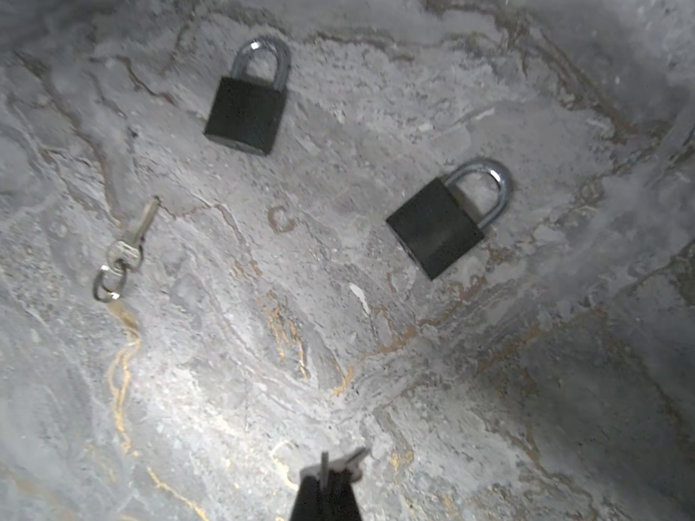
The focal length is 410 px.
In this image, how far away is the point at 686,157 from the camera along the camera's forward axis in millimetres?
178

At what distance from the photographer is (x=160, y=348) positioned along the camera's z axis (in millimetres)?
192

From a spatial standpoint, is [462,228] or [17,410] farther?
[17,410]

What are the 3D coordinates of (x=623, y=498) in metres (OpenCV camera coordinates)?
(0.109, 0.089, 0.167)

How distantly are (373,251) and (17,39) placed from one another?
0.227 metres

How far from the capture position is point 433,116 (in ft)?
0.626

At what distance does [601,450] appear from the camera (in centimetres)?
17.0

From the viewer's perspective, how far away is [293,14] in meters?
0.203

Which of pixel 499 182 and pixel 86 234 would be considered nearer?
pixel 499 182

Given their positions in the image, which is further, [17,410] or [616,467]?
[17,410]

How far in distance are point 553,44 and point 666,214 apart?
8.4cm

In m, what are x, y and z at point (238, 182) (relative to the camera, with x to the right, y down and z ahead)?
(-0.054, -0.035, 0.197)

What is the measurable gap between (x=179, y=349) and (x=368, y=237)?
103mm

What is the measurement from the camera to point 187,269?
19.5 cm

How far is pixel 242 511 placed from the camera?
18.1cm

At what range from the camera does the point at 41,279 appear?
0.664ft

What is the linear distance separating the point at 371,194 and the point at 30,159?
183 millimetres

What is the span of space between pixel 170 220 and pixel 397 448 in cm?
14.7

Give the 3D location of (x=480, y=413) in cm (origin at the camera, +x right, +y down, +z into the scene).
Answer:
(5.6, 6.1, 17.6)

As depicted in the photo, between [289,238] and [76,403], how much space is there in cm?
13.1

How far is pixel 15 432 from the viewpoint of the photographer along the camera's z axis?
0.195m
